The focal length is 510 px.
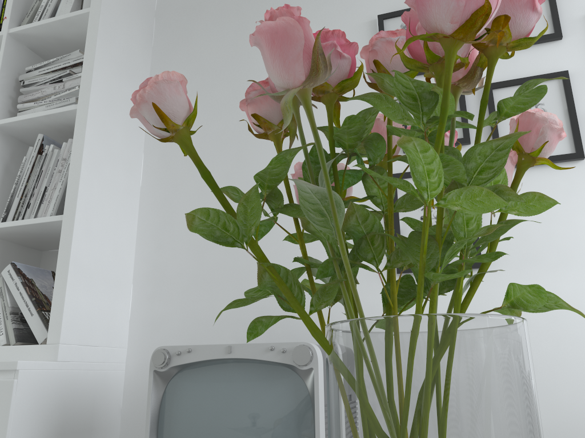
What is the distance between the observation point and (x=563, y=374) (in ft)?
4.16

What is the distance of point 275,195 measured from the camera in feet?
1.55

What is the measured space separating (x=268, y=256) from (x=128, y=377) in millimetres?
607

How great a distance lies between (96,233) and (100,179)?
0.59 feet

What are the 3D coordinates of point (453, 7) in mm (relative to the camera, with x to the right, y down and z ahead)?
(103, -135, 323)

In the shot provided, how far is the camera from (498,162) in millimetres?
379

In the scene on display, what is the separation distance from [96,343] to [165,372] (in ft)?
1.50

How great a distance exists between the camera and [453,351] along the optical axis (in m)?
0.34

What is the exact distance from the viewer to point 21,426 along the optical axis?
126 cm

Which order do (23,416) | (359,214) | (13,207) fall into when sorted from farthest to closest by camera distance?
(13,207)
(23,416)
(359,214)

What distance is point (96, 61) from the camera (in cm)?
168

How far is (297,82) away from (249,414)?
3.00 feet

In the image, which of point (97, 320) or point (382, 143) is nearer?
point (382, 143)

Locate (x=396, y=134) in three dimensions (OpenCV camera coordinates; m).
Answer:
(0.09, -0.08, 0.45)

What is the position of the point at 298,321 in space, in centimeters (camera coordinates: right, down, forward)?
(2, 31, 152)

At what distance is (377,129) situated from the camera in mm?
578

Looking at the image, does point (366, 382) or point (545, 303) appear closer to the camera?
point (366, 382)

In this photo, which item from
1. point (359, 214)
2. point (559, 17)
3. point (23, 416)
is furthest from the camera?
point (559, 17)

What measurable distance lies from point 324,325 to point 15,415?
3.71 feet

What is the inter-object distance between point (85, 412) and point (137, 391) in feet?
0.60

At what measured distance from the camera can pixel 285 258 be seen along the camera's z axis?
1.59 m

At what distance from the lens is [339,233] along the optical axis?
0.37m
